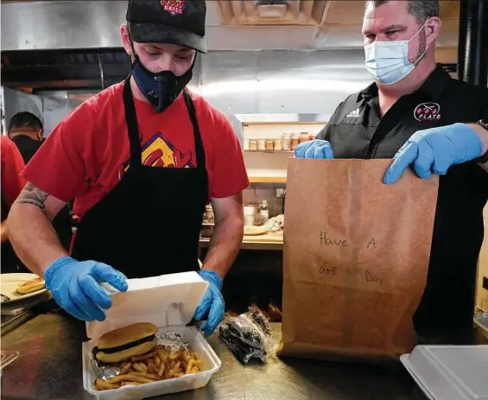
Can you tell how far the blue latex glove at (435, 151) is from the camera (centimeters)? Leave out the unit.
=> 114.3
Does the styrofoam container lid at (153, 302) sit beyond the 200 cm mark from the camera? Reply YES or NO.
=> NO.
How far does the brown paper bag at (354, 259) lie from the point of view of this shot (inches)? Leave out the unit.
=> 44.6
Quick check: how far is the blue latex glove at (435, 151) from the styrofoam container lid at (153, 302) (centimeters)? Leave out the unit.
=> 56.5
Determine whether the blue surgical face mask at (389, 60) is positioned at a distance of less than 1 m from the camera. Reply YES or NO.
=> NO.
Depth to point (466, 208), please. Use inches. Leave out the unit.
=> 56.2
